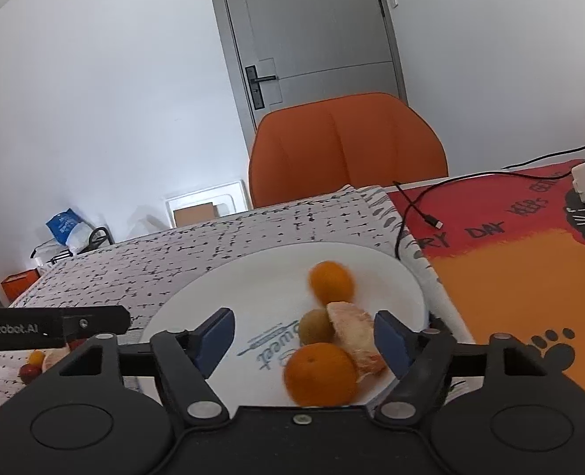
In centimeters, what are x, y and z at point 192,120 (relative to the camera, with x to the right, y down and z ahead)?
(-53.5, -62.4, 162.9)

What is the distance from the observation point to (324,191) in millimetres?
779

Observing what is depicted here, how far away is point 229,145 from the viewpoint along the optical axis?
1689 millimetres

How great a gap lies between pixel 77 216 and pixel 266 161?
1720 millimetres

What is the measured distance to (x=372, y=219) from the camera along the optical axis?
1.344ft

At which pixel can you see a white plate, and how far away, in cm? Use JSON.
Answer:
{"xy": [214, 293], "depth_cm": 28.7}

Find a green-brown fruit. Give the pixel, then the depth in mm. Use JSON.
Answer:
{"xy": [315, 326], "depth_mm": 217}

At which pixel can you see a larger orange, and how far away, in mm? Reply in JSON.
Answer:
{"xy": [319, 375], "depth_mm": 161}

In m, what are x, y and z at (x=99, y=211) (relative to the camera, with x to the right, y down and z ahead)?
(-1.220, -0.164, 1.827)

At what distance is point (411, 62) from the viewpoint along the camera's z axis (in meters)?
1.366

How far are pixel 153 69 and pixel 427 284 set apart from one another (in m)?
1.793

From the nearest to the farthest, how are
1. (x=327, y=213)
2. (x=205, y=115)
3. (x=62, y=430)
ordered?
(x=62, y=430), (x=327, y=213), (x=205, y=115)

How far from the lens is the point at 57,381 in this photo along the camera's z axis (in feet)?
0.183

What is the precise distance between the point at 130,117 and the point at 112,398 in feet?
6.295

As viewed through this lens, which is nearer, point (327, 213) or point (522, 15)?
point (327, 213)

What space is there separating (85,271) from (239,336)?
395mm

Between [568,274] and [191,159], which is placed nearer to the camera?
[568,274]

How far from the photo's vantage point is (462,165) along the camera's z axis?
1.163 metres

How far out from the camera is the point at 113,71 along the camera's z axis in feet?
4.897

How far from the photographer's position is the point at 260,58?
4.940 ft
